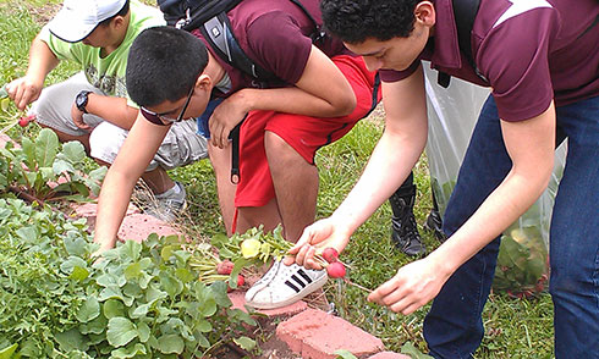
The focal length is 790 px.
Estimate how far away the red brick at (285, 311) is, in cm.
243.4
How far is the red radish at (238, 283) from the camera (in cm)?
251.6
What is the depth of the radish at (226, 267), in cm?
237.9
